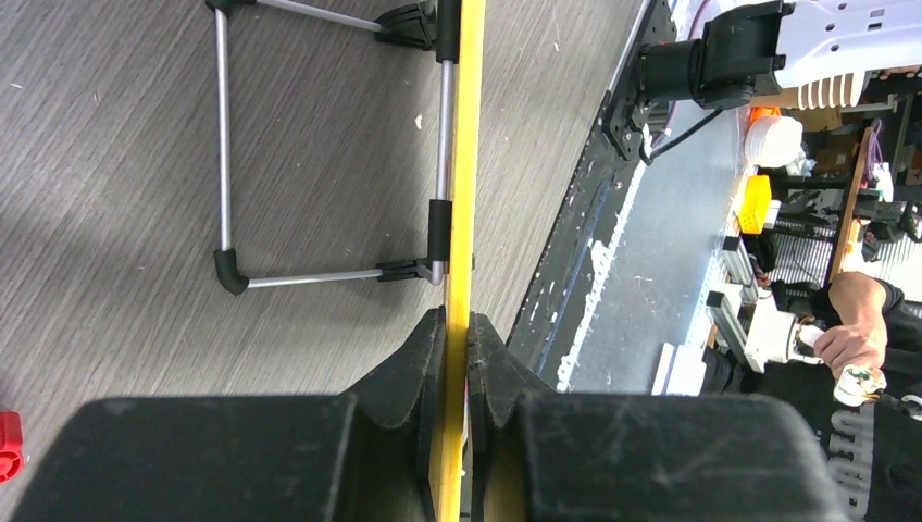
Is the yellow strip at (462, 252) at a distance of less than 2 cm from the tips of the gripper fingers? No
